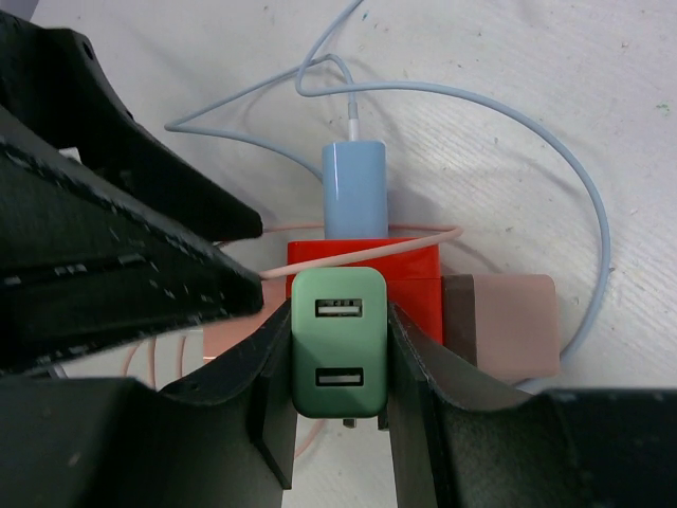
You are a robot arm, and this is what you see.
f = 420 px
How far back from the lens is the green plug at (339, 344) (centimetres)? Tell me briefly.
Measured from the camera, the green plug at (339, 344) is 10.8 centimetres away.
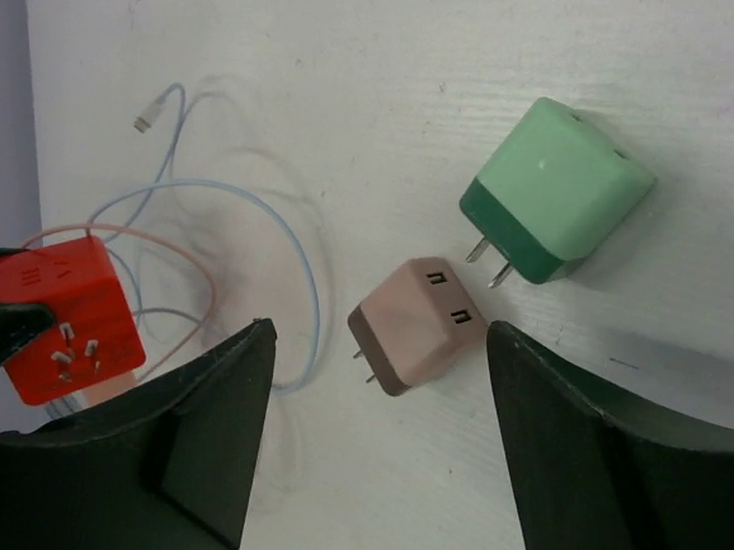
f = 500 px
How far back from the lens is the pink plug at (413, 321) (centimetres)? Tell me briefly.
Measured from the camera, the pink plug at (413, 321) is 19.0 centimetres away.
